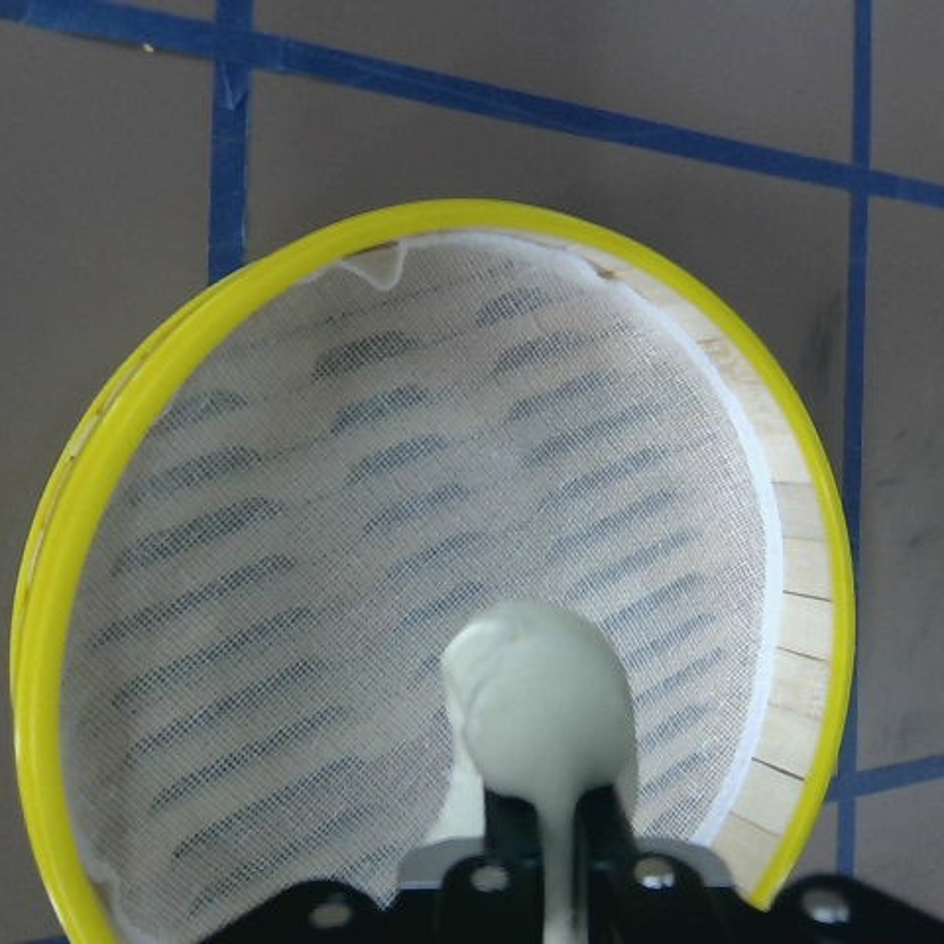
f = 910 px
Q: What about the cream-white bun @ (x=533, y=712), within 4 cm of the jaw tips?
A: Yes.
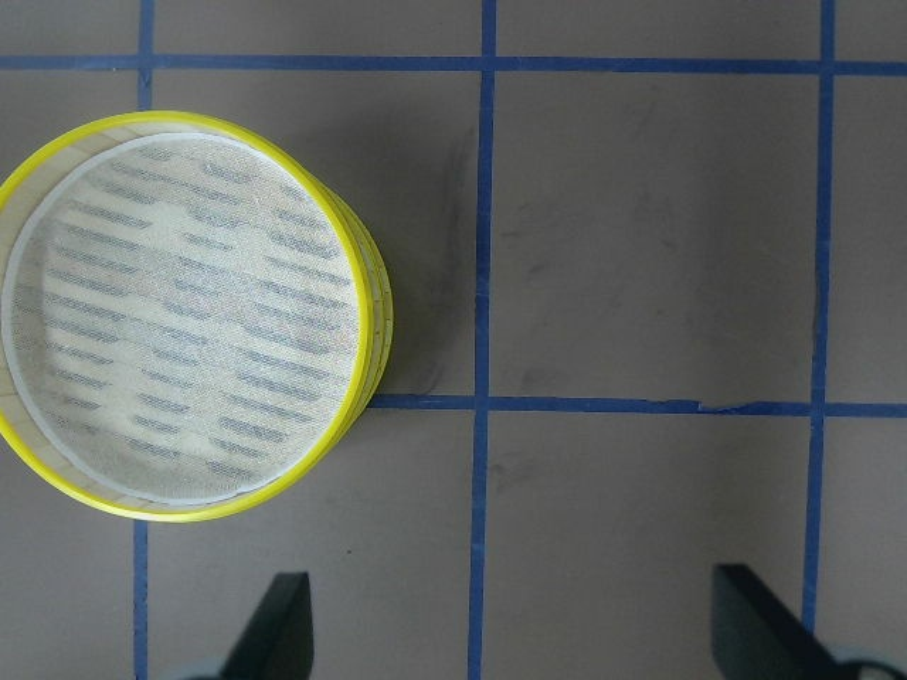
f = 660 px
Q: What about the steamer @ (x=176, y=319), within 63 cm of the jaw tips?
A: Yes.
